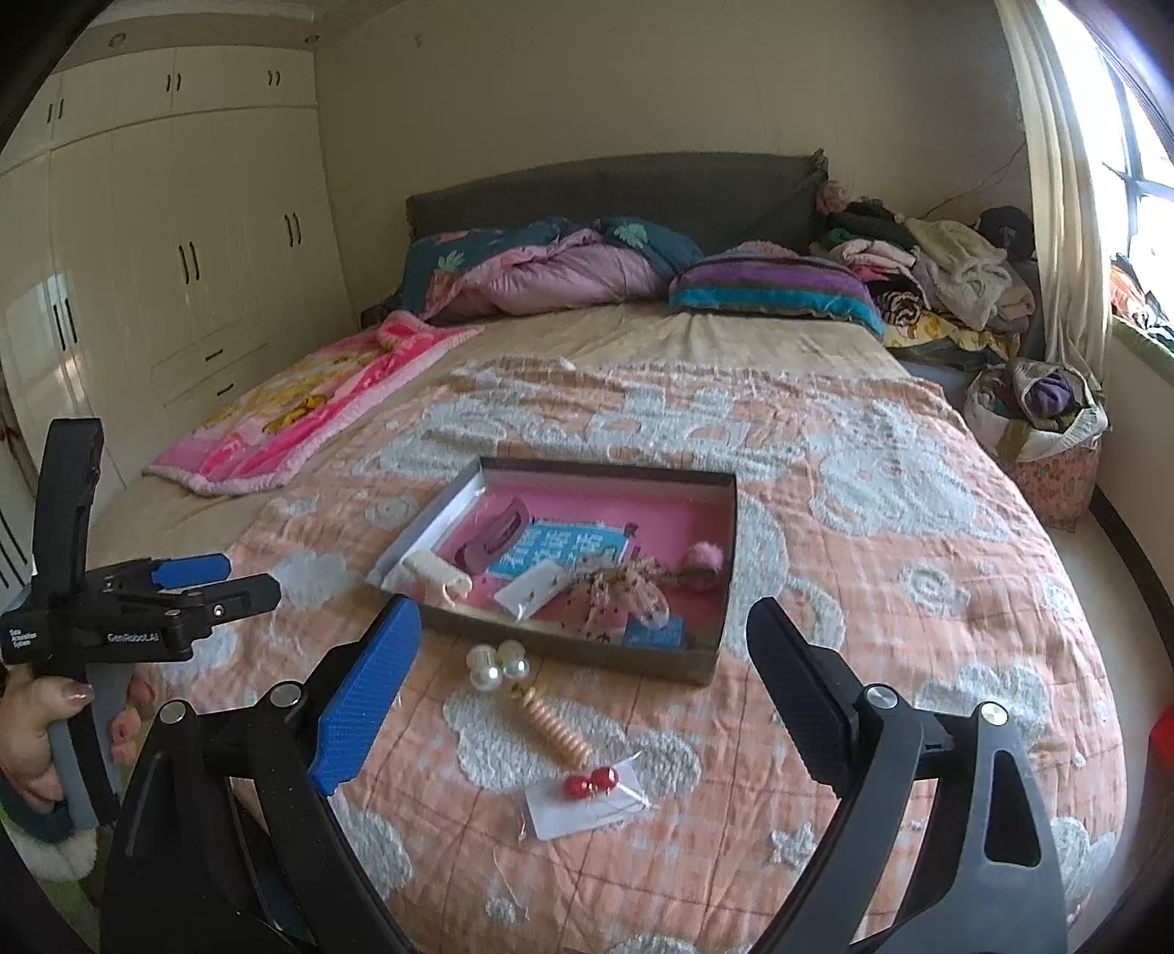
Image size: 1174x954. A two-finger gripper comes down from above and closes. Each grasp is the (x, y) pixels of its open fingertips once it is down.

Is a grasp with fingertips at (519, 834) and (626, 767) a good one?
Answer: Yes

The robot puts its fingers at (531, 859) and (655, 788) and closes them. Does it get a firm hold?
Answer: No

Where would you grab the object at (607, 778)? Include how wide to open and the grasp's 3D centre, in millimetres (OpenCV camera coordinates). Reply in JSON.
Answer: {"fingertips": [[516, 835], [638, 768]], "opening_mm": 88, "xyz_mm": [-3, 196, 224]}

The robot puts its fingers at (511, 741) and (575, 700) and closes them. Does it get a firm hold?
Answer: Yes

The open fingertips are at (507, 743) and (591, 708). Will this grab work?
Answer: Yes

